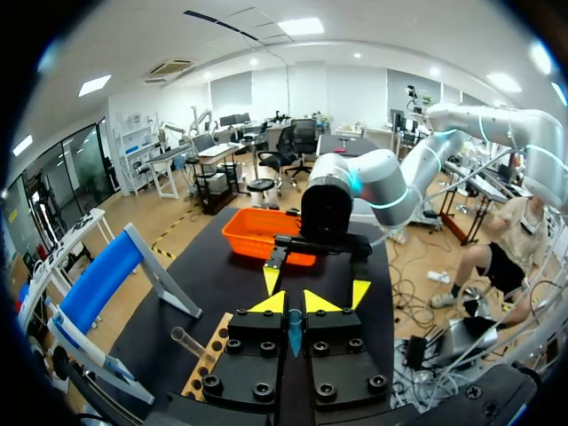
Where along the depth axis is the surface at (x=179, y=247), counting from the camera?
1.77 metres, roughly.
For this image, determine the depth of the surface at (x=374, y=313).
Around 0.40 metres.
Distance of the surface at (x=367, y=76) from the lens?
Depth: 3.42 metres.
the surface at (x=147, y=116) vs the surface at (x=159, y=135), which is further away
The surface at (x=147, y=116) is deeper.
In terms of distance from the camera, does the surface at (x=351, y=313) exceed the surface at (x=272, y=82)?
No.
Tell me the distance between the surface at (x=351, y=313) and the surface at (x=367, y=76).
About 5.32 metres apart.
